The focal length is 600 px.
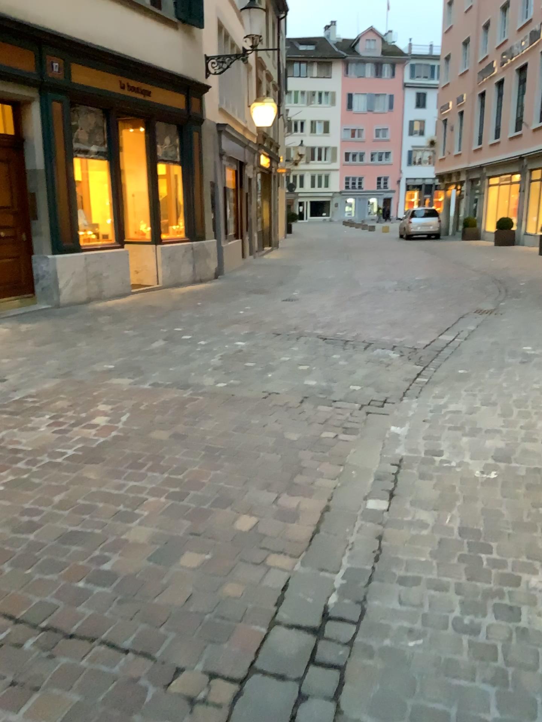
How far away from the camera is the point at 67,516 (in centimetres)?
254

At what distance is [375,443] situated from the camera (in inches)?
136

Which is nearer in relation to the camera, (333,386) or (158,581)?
(158,581)

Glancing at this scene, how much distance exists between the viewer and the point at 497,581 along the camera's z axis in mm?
2109

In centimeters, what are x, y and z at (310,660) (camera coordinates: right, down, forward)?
(12, 90, 176)

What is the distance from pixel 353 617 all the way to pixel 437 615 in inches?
10.7

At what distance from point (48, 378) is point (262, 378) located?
5.47 feet

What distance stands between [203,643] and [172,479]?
1155mm

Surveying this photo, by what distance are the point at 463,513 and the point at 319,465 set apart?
78 cm

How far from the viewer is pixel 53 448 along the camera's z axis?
10.8 feet

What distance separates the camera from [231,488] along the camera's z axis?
283cm

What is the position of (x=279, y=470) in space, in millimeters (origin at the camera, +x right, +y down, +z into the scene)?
(48, 594, 3027)

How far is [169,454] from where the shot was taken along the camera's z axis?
320 centimetres

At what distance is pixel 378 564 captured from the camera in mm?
2232

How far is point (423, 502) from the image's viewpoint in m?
2.71

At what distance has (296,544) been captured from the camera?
7.75 feet

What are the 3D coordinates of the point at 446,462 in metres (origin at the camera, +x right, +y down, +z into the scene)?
(0.92, 0.57, 3.15)

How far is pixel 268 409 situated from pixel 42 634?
7.53ft

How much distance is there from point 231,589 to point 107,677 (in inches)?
20.6

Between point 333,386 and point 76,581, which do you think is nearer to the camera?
point 76,581
